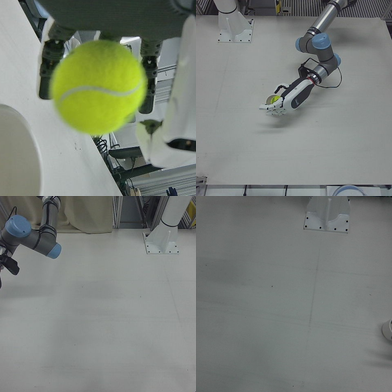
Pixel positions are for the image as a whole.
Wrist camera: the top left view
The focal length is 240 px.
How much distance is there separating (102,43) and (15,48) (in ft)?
1.116

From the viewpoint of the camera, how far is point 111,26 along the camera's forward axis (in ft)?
0.317

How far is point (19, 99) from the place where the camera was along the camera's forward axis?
1.314 ft

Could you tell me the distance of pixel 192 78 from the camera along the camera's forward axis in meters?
0.077

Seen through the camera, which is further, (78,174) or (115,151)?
(115,151)

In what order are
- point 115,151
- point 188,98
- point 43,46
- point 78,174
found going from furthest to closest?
point 115,151 > point 78,174 > point 43,46 > point 188,98

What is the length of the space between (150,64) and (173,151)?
0.369 ft

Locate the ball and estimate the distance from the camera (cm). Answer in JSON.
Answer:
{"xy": [98, 86], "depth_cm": 11.8}

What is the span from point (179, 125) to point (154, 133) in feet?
0.065

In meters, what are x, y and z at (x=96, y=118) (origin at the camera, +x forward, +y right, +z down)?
(0.126, -0.001, 0.011)

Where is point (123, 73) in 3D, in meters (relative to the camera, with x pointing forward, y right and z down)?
(0.121, 0.013, -0.013)

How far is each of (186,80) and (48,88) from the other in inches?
5.03

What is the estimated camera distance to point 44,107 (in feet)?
1.618

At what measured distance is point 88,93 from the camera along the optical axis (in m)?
0.120

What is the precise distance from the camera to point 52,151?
1.564 feet

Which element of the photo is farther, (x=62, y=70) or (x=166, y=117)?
(x=62, y=70)

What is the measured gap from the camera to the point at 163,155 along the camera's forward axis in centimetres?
9.9

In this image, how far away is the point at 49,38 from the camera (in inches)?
6.08
